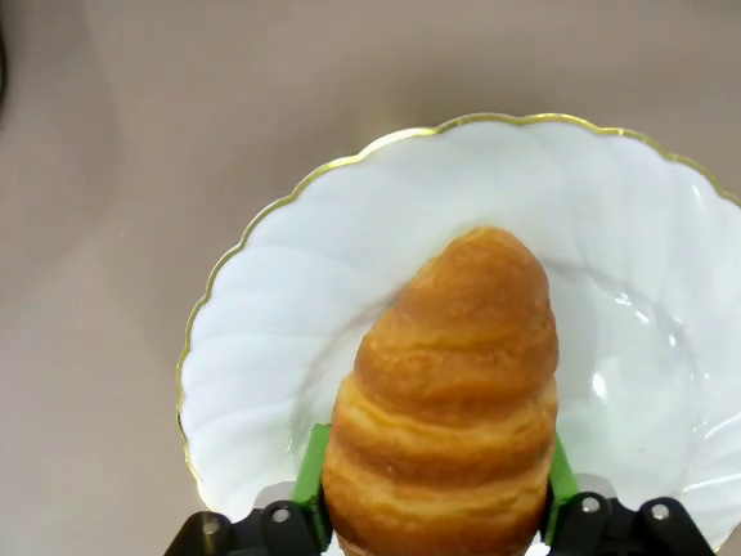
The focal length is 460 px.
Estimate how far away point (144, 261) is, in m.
0.137
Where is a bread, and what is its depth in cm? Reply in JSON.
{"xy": [444, 412], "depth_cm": 10.0}
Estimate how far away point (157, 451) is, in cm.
17.0
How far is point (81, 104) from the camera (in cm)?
11.6
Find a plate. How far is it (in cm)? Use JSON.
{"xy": [669, 349], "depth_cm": 12.3}
